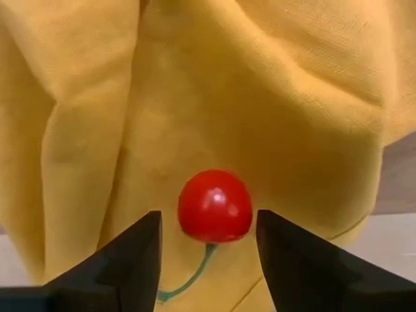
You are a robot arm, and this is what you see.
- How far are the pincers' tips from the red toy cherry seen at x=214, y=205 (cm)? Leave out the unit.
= 1.5
